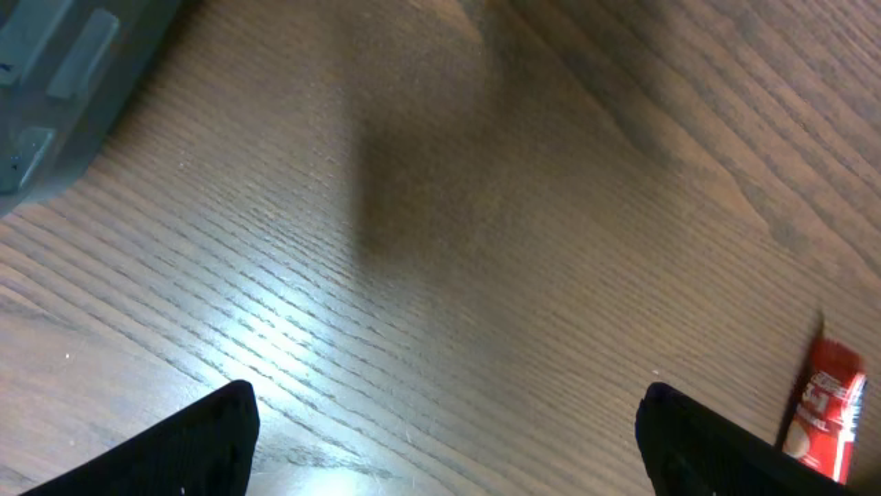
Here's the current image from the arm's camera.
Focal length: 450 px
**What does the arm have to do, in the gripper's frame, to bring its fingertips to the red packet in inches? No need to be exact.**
Right: 7in; down: 4in; forward: 3in

